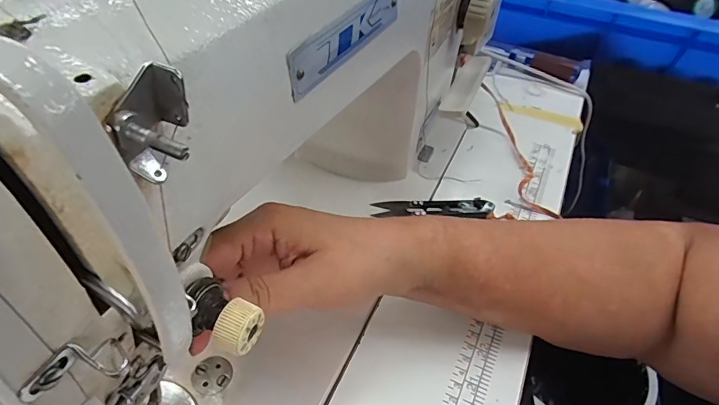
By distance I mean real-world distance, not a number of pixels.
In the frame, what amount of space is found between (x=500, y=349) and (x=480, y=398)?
0.039 metres

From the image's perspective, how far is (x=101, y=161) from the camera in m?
0.121

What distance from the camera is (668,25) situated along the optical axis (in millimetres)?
536

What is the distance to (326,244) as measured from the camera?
0.237 meters

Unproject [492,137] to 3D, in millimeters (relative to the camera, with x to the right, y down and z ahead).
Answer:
(142, -69, 486)

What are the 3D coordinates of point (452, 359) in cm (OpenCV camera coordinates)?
(6.1, 10.4, 30.2)

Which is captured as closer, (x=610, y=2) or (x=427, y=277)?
(x=427, y=277)

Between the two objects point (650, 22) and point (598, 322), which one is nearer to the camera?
point (598, 322)

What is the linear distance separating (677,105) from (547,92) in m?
0.206

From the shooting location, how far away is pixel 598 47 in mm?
590

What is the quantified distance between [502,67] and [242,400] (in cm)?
49.0

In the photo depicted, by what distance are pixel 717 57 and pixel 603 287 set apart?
42.7cm

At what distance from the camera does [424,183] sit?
0.430 metres

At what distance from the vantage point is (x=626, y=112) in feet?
2.104

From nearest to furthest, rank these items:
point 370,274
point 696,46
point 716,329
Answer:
point 370,274, point 716,329, point 696,46

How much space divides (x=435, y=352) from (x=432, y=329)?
17 millimetres

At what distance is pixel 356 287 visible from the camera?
0.235m

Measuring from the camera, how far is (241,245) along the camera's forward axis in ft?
0.776

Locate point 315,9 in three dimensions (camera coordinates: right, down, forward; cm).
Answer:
(-1.9, -8.2, 19.4)

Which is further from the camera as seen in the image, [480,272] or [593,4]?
[593,4]

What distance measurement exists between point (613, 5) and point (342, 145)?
0.396 m

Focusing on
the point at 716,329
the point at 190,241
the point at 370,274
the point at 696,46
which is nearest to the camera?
the point at 190,241

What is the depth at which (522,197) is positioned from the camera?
409mm
